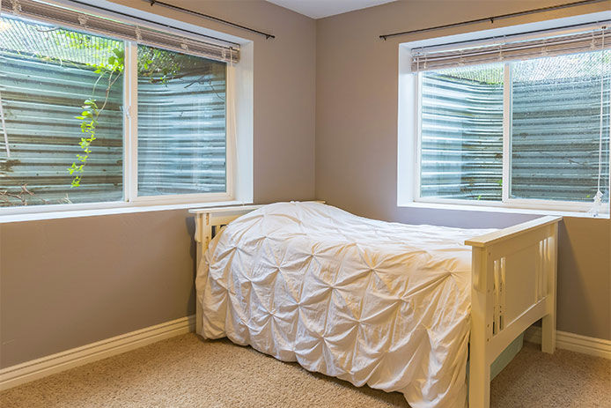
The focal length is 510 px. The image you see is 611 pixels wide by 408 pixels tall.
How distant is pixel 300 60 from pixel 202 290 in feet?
5.77

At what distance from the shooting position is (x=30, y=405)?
6.94 ft

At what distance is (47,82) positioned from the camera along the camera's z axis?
253 cm

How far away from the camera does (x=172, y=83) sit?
3062mm

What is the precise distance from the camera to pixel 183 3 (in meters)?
2.85

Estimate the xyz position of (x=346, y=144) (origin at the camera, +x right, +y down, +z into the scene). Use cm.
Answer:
(29, -42, 364)

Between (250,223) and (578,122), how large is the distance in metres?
1.95

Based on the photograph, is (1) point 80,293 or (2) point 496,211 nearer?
(1) point 80,293

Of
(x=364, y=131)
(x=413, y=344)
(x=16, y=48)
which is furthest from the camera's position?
(x=364, y=131)

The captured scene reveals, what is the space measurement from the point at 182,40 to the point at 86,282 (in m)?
1.46

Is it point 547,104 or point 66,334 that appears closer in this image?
point 66,334

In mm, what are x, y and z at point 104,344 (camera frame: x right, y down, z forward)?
(-1030, 722, 2629)

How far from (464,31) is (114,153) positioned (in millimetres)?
2142

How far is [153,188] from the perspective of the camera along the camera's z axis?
3.01m

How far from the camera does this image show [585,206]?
2891mm

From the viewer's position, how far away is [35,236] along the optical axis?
2.33 m

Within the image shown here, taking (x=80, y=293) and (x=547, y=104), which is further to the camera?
(x=547, y=104)

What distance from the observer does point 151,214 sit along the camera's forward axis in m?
2.81

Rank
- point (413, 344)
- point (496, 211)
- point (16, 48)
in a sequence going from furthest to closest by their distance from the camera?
point (496, 211)
point (16, 48)
point (413, 344)

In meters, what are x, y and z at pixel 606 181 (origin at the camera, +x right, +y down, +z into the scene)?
(1.67, -0.13, 2.85)

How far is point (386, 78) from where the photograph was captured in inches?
135

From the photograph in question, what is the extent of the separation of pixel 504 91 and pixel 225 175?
6.04 feet

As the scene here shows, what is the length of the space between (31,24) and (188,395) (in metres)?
1.88
